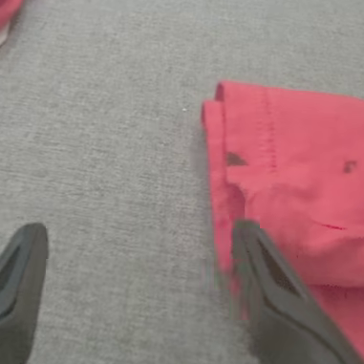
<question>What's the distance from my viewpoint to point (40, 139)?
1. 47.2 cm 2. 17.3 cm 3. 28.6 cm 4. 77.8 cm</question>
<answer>2. 17.3 cm</answer>
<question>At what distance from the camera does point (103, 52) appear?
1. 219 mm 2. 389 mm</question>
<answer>1. 219 mm</answer>
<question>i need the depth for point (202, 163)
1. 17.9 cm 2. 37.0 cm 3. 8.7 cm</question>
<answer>1. 17.9 cm</answer>
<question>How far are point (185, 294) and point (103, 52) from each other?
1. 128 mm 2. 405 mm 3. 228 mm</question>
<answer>1. 128 mm</answer>
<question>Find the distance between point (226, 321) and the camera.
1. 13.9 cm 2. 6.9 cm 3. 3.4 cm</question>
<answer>1. 13.9 cm</answer>
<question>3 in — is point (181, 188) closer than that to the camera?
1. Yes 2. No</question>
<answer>2. No</answer>
